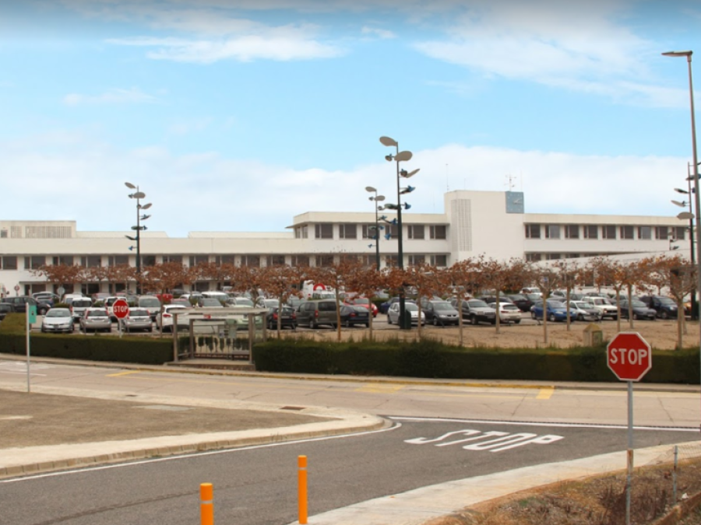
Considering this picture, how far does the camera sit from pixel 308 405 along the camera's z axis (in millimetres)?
22452

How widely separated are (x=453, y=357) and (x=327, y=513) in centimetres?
1968

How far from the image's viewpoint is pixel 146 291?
67.6 m

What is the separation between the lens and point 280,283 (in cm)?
3935

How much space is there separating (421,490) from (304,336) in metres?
24.8

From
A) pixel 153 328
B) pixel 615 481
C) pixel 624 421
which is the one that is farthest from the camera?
pixel 153 328

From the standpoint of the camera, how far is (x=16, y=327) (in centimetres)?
4078

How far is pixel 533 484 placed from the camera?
38.6ft

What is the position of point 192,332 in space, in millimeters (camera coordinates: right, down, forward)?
(-6851, 3048, 33396)

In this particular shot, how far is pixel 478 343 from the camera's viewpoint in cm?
3657

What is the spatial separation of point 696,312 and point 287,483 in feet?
155

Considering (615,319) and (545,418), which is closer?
(545,418)

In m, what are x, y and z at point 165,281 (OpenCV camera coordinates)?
(-11.90, 1.26, 49.38)

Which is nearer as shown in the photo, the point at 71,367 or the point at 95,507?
the point at 95,507

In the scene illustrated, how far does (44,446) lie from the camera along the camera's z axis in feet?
47.2

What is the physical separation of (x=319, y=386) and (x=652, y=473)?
1604cm

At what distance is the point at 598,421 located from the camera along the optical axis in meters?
19.6

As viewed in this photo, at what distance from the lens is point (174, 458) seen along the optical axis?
14040mm

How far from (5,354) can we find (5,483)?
29546mm

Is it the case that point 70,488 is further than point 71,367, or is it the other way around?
point 71,367

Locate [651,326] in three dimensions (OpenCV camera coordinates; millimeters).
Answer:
(18097, 3850, 47466)

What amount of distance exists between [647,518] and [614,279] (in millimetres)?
35181

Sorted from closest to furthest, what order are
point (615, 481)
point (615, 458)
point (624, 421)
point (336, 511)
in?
point (336, 511) → point (615, 481) → point (615, 458) → point (624, 421)
